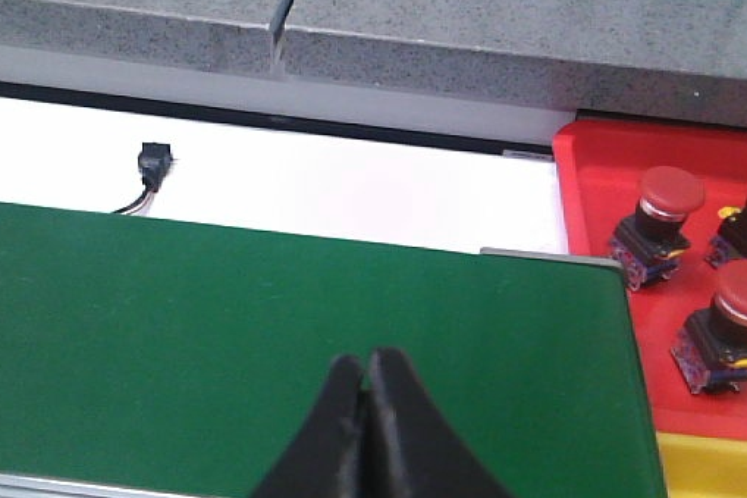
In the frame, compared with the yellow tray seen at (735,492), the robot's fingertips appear higher.
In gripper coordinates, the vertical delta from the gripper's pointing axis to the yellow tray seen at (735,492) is 19.0 cm down.
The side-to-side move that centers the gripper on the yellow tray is 18.4 cm to the right.
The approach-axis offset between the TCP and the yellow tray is 19.8 cm.
